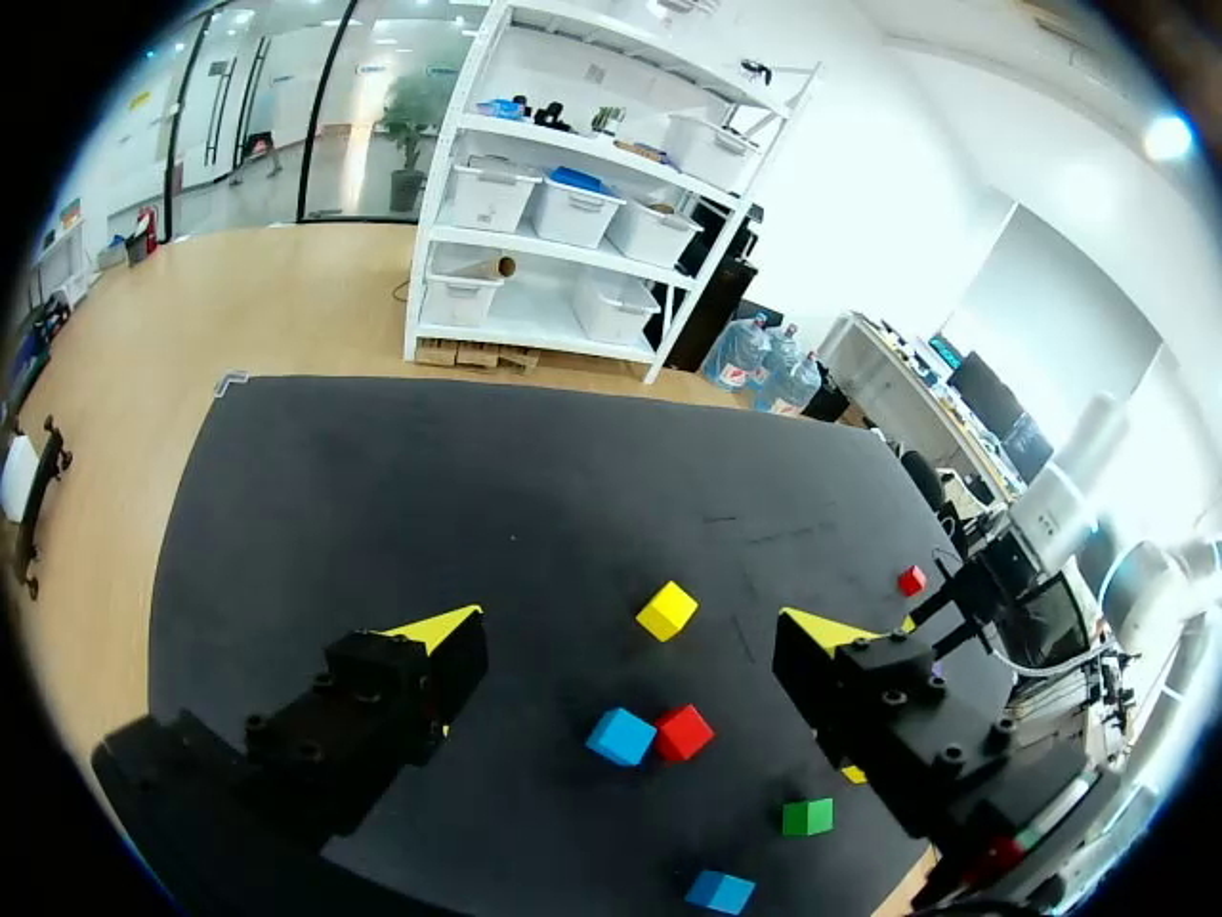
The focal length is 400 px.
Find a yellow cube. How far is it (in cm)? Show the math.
Position in the image: (673, 606)
Endpoints: (651, 631), (685, 592)
Span in pixels = sqrt((685 - 651)^2 + (631 - 592)^2) = 52 px
Physical span ≈ 4.0 cm
Depth = focal length * physical span / span in pixels = 400 * 4.0 / 52 = 30.8 cm
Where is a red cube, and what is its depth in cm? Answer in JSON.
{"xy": [684, 734], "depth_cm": 22.3}
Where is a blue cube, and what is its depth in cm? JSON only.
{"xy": [621, 736], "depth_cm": 20.9}
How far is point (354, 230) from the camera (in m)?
1.992
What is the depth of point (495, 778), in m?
0.183
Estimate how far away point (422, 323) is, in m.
1.349
